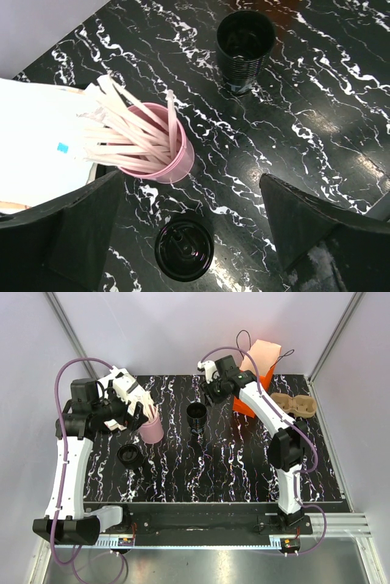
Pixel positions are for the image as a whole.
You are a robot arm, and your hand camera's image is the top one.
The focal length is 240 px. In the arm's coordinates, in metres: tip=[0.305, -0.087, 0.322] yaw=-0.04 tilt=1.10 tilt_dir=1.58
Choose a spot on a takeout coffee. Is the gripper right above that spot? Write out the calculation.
Takeout coffee: at (183, 249)
Where the gripper would land: (208, 196)
Gap right in the image ≈ -0.037 m
Gap up in the image ≈ -0.085 m
Image right, in the arm's axes = (cos(yaw), sin(yaw)) = (cos(-0.04), sin(-0.04)) = (0.999, -0.040)
Image up, in the arm's axes = (-sin(yaw), cos(yaw)) = (0.040, 0.999)
Move = gap right × image right + gap up × image up = -0.037 × (0.999, -0.040) + (-0.085) × (0.040, 0.999) = (-0.040, -0.083) m
New position = tip + move = (0.305, -0.087) + (-0.040, -0.083) = (0.265, -0.170) m
Length of the move = √((-0.040)² + (-0.083)²) = 0.092 m
Lined up (within 0.02 m)? 0.092 ≥ 0.02, so no
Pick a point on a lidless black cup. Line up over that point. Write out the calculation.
Lidless black cup: at (244, 42)
Where the gripper would land: (208, 196)
Gap right in the image ≈ 0.065 m
Gap up in the image ≈ 0.260 m
Image right, in the arm's axes = (cos(yaw), sin(yaw)) = (cos(-0.04), sin(-0.04)) = (0.999, -0.040)
Image up, in the arm's axes = (-sin(yaw), cos(yaw)) = (0.040, 0.999)
Move = gap right × image right + gap up × image up = 0.065 × (0.999, -0.040) + 0.260 × (0.040, 0.999) = (0.075, 0.257) m
New position = tip + move = (0.305, -0.087) + (0.075, 0.257) = (0.380, 0.170) m
Length of the move = √(0.075² + 0.257²) = 0.268 m
Lined up to begin with (within 0.02 m)? 0.268 ≥ 0.02, so no
